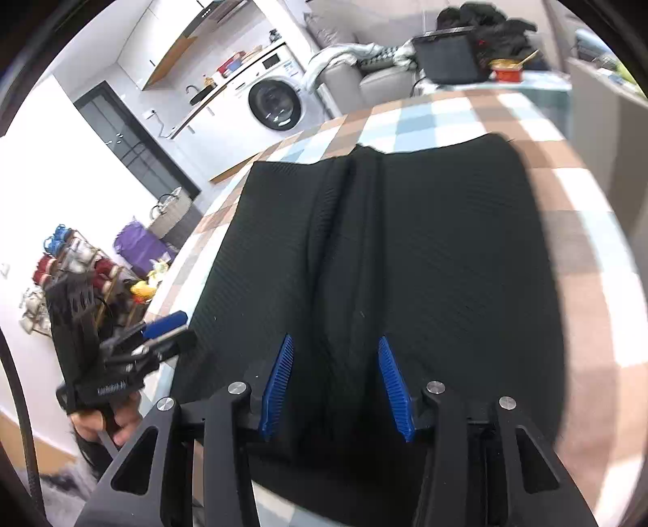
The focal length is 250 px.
Is the surface at column 154, row 315 nearer the camera than the surface at column 235, row 112, or is it the reverse? Tell me briefly.
Answer:
The surface at column 154, row 315 is in front.
Find which of the surface at column 301, row 169 and the surface at column 477, row 391 lies farther from the camera. Tell me briefly.
Answer:
The surface at column 301, row 169 is further away.
How far is the surface at column 525, row 395 from me, looking through this camera (m)? Tell me briefly.
Answer:
The camera is 0.089 m from the surface at column 525, row 395.
The surface at column 154, row 315 from the surface at column 235, row 112, distance (m)? Tell me briefly.
Answer:
They're about 2.273 m apart.
Is the surface at column 210, row 196 in excess of 5 m from the lens? Yes or no?
Answer:
No
